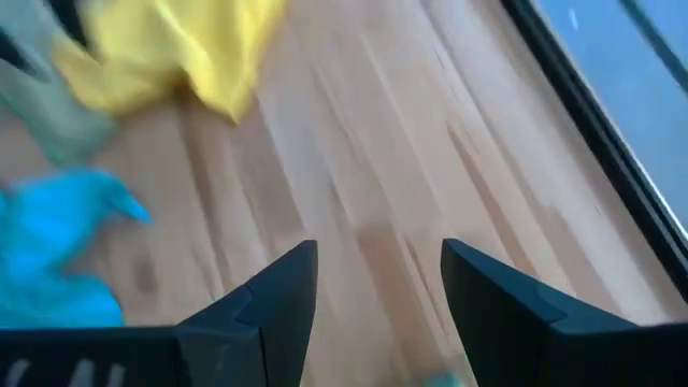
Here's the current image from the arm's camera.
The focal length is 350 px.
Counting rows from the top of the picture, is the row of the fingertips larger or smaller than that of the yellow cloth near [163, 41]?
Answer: larger
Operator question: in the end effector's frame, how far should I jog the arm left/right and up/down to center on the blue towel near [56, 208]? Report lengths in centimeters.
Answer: left: 26.8cm, down: 6.2cm
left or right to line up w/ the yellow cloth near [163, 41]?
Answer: left
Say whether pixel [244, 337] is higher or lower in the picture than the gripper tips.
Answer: lower
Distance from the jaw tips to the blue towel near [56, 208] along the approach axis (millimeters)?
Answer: about 183mm
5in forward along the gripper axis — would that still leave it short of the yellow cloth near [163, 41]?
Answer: yes
